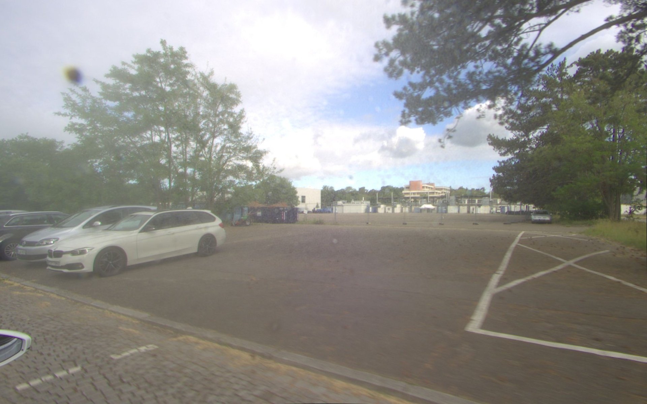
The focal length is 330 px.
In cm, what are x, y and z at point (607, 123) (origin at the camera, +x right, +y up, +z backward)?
(2552, 732, -2975)

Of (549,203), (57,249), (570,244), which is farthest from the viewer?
(549,203)

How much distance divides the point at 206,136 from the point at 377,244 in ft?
50.3

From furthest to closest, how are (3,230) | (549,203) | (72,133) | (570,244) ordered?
1. (549,203)
2. (72,133)
3. (570,244)
4. (3,230)

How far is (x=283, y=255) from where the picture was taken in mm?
9991

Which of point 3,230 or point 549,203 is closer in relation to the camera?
point 3,230

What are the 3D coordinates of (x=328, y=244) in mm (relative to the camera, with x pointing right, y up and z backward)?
(152, -1280, -12100)

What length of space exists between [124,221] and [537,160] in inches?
1460

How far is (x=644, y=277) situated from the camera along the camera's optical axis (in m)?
6.48

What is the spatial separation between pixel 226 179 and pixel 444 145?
58.0 feet

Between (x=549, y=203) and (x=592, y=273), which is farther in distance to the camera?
(x=549, y=203)

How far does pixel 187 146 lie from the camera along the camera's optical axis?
21.3m

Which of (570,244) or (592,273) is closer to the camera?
(592,273)

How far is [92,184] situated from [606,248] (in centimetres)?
2364

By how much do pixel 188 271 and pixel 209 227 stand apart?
2.40 m

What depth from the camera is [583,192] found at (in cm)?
3263

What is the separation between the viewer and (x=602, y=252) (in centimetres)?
988

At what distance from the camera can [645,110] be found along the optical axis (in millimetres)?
11928

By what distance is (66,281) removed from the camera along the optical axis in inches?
288

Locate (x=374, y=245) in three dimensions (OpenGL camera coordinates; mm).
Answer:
(1783, -1268, -11566)

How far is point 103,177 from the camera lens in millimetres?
17996

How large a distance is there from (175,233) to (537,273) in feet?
29.5

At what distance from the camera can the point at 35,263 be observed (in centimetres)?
958
